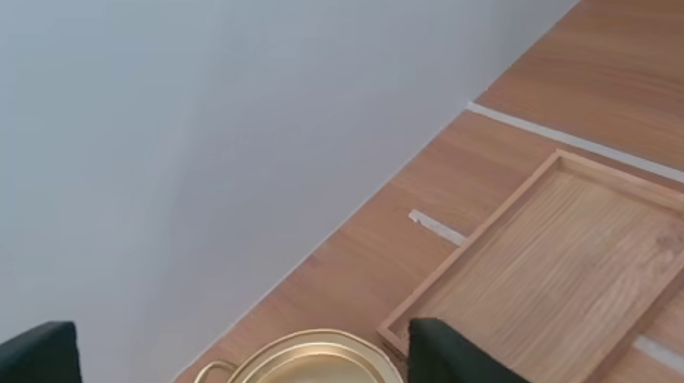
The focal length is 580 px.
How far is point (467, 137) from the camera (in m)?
0.68
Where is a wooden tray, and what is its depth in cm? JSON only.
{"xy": [553, 288], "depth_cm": 49.8}
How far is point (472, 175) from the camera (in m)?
0.64
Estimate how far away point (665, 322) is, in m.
0.45
